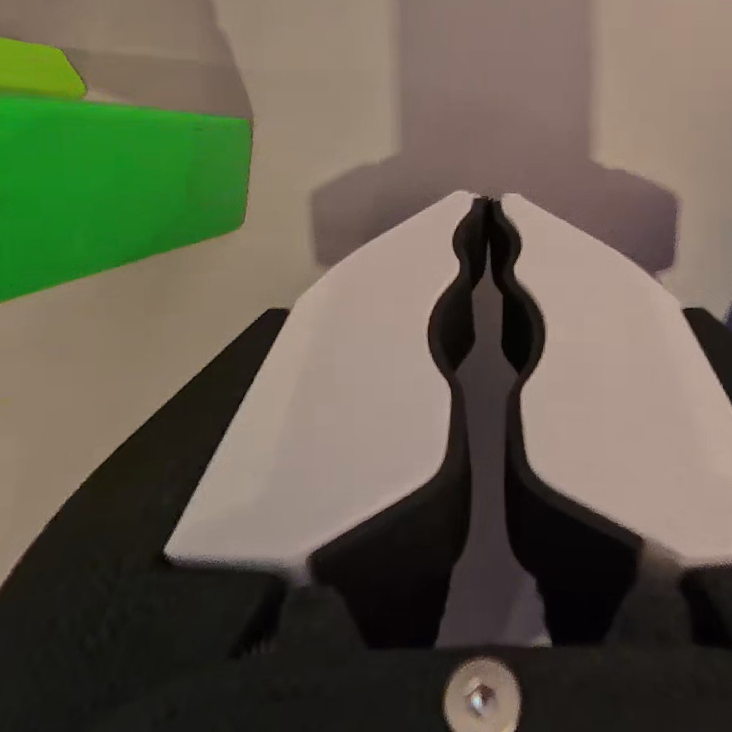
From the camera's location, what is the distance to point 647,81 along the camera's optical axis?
14.4 centimetres

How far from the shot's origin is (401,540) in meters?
0.074

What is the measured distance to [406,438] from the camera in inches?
3.15

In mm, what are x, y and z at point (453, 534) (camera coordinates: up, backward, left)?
(-18, -80, -11)

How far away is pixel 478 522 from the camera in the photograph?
0.636ft

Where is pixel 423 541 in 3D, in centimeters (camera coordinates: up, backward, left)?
(-1.8, -7.6, -0.7)

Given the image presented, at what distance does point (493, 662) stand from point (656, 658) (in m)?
0.013

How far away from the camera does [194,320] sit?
194 mm

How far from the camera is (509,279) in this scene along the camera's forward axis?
100 mm

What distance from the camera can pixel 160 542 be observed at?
75 millimetres

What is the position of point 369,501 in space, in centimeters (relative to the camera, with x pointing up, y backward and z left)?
(-1.3, -7.4, -0.1)

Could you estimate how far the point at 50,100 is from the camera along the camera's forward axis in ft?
0.341

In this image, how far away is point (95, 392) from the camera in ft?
0.684
